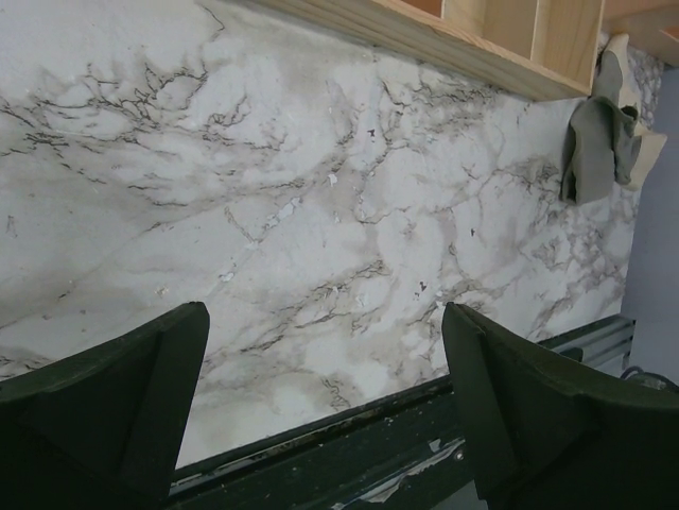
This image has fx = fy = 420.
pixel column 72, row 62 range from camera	181 millimeters
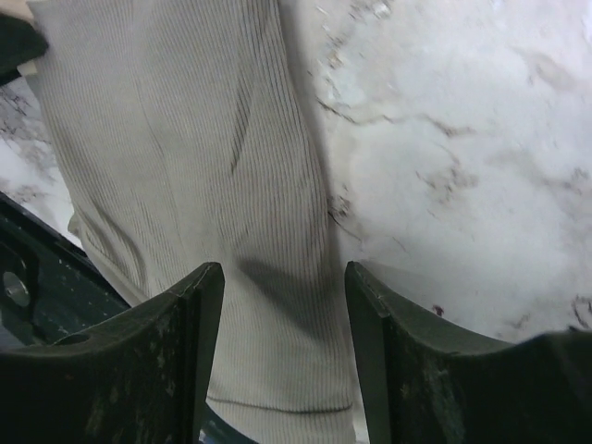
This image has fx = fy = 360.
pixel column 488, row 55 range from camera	107 millimeters
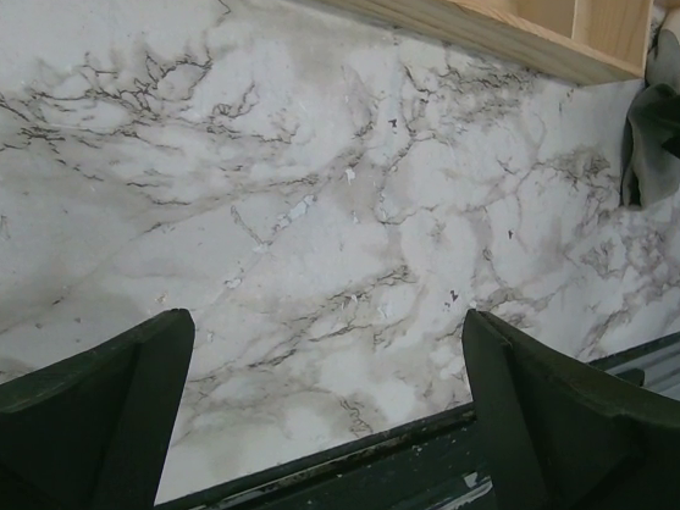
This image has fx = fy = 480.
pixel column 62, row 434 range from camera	82 millimeters
